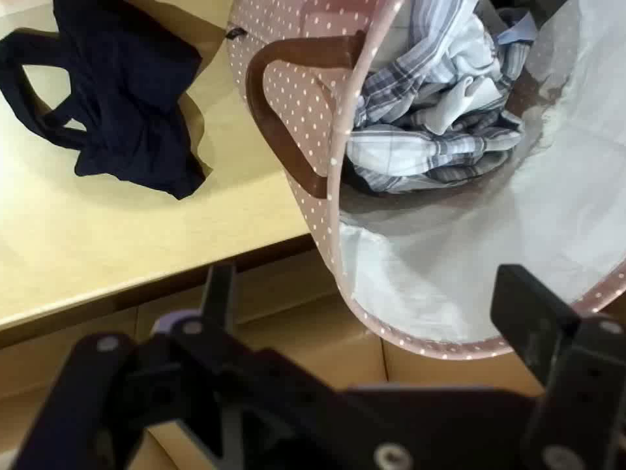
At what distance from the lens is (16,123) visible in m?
0.673

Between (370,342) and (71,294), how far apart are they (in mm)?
656

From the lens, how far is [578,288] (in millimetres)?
490

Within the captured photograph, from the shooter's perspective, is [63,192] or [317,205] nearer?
[317,205]

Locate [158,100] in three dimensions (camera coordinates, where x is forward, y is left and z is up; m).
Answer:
(0.650, 0.214, 0.187)

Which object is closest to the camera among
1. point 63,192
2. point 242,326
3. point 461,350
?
point 461,350

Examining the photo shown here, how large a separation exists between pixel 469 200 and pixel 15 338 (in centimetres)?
130.9

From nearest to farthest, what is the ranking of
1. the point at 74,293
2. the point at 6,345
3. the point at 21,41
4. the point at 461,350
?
the point at 461,350, the point at 21,41, the point at 74,293, the point at 6,345

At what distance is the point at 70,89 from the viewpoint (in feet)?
2.188

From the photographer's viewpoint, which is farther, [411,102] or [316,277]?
[316,277]

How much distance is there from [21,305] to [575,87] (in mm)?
908

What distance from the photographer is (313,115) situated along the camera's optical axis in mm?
337

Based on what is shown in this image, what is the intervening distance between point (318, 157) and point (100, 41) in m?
0.420

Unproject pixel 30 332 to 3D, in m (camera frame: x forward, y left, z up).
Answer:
(1.324, 0.814, -0.282)

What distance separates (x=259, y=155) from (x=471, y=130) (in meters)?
0.353

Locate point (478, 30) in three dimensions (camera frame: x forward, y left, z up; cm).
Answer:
(47.7, -15.9, 19.8)

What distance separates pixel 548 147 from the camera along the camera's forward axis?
575mm

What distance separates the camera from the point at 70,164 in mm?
723

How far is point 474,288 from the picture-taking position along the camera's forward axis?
20.78 inches

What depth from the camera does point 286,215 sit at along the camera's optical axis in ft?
2.869

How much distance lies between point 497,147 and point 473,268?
14.6cm

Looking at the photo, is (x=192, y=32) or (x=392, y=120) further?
(x=192, y=32)

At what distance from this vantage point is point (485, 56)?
19.63 inches
